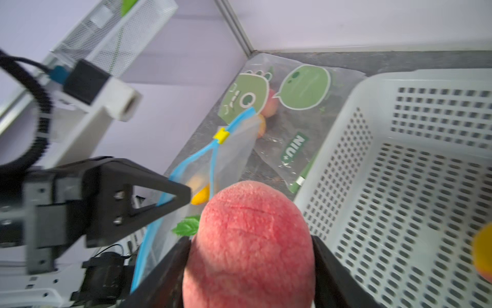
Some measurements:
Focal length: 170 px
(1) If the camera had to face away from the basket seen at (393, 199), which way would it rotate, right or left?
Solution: left
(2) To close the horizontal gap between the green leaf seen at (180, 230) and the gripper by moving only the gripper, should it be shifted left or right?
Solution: left
